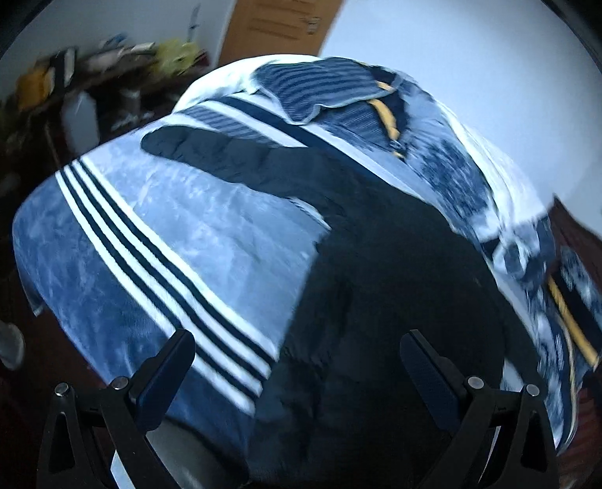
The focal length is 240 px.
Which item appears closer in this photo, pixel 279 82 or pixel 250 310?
pixel 250 310

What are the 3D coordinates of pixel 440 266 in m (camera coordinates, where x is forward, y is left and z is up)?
(0.447, -0.294, -0.042)

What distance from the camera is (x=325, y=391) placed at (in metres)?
0.240

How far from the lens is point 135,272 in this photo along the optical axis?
0.861ft

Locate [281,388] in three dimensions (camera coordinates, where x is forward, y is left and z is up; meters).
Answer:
(0.219, 0.020, -0.149)

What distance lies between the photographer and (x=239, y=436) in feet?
0.637

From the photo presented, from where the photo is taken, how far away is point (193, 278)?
291mm

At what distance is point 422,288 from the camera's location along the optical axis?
38.5cm

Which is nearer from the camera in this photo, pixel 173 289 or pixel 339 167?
pixel 173 289

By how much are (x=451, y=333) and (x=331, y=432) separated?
285 millimetres

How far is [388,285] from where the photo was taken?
361mm

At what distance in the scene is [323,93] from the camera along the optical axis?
0.700 meters

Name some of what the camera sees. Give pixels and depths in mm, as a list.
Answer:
- blue striped blanket (171, 244): 308 mm
- black puffer jacket (379, 291): 348 mm

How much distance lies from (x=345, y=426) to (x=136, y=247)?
1.166ft

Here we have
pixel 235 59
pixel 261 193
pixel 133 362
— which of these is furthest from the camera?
pixel 235 59

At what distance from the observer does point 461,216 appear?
0.765 metres

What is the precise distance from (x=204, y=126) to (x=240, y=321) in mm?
525

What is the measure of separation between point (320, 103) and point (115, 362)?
0.833m
